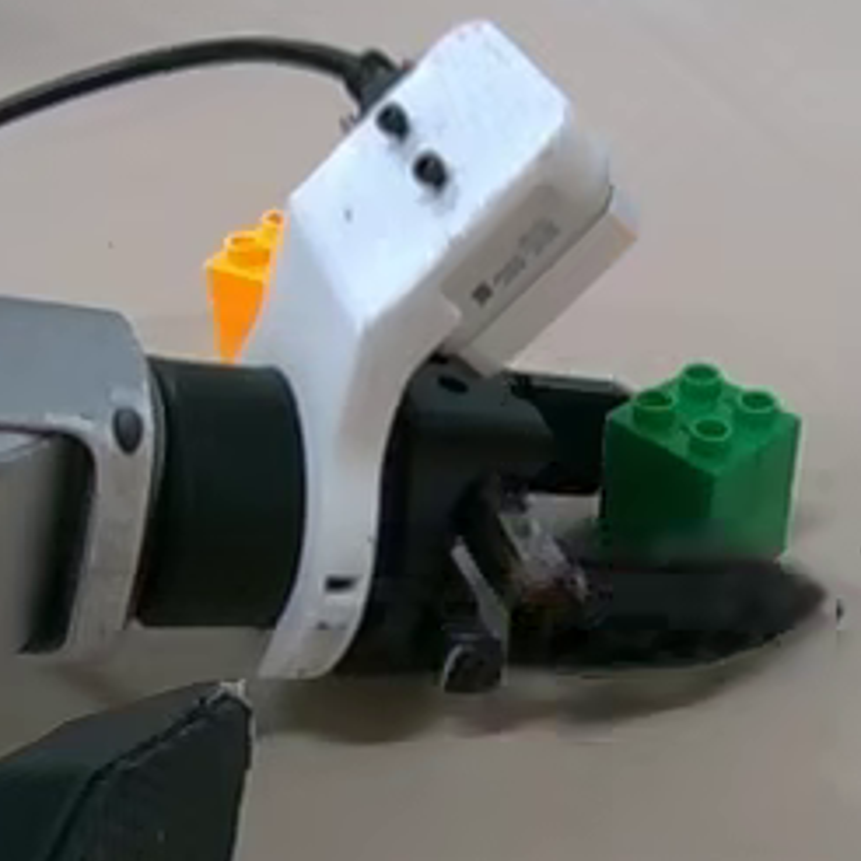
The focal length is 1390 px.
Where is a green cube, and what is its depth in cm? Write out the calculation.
Position in the image: (701, 453)
Edges: (608, 452), (796, 468)
Span in pixels = sqrt((796 - 608)^2 + (468 - 452)^2) = 189 px
Real span: about 4.1 cm
Depth = focal length * real span / span in pixels = 1390 * 4.1 / 189 = 30.2 cm
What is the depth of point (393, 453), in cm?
23.4
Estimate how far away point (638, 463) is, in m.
0.290
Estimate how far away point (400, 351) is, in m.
0.216
